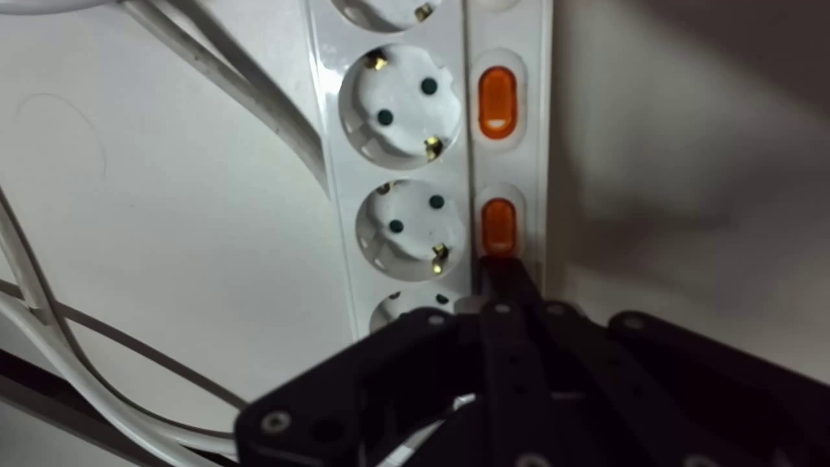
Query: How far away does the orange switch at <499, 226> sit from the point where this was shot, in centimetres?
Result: I'd estimate 16.5 centimetres.
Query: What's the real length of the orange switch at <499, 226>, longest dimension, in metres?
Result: Best guess, 0.021 metres.
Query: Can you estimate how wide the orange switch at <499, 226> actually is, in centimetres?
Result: Around 1.2 centimetres across.
